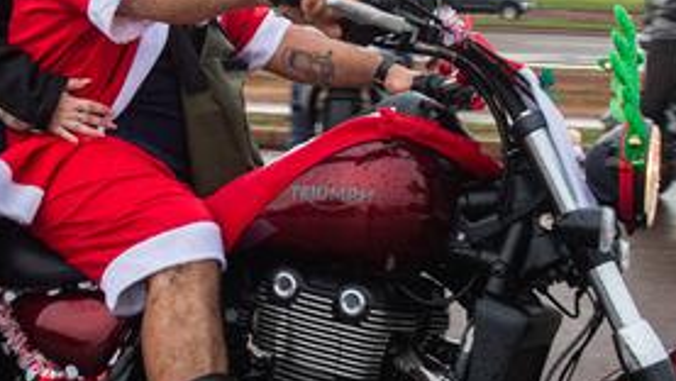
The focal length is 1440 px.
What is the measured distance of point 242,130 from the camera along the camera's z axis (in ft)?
10.8

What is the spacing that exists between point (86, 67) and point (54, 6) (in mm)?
148

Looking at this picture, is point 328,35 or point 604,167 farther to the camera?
point 328,35

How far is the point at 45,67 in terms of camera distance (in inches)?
125

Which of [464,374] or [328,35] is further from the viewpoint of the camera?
[328,35]

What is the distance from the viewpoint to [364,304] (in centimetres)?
285

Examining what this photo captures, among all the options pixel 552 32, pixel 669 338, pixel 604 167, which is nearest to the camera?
pixel 604 167

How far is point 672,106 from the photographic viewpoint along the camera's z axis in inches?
343

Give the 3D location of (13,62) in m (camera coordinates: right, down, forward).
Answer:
(-0.70, -0.28, 3.12)

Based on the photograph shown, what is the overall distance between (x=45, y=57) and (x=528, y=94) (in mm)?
1077

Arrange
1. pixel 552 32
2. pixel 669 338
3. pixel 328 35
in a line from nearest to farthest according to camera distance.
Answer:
1. pixel 328 35
2. pixel 669 338
3. pixel 552 32

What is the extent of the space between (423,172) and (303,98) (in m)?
7.07

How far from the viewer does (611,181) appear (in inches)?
109

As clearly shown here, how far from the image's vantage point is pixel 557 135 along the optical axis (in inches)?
110

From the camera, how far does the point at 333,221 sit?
9.26ft

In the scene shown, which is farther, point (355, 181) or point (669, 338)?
point (669, 338)

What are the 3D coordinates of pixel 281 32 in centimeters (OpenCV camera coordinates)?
(-14, -39, 358)

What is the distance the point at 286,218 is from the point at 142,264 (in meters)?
0.31

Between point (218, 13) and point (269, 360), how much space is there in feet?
2.37

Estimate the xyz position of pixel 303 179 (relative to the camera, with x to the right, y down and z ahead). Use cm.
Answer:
(-7, -2, 285)

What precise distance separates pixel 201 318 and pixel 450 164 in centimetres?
59

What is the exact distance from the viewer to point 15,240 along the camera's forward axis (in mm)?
3247

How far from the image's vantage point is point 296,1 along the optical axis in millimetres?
2695
